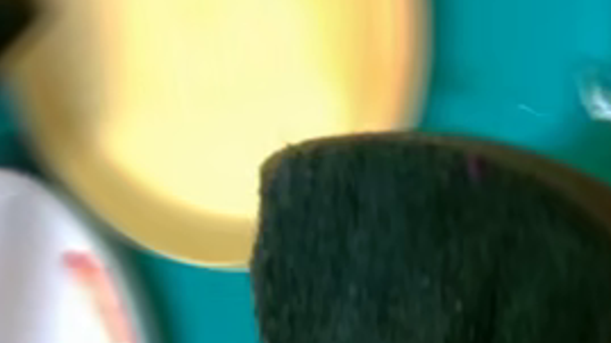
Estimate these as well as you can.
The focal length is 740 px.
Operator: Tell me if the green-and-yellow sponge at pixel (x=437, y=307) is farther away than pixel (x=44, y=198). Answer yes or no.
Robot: no
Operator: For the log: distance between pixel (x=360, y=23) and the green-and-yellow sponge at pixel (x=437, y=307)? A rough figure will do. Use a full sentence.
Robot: The 3D distance between pixel (x=360, y=23) and the green-and-yellow sponge at pixel (x=437, y=307) comes to 192 millimeters.
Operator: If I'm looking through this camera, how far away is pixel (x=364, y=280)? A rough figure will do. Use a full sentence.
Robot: The camera is separated from pixel (x=364, y=280) by 89 millimeters.
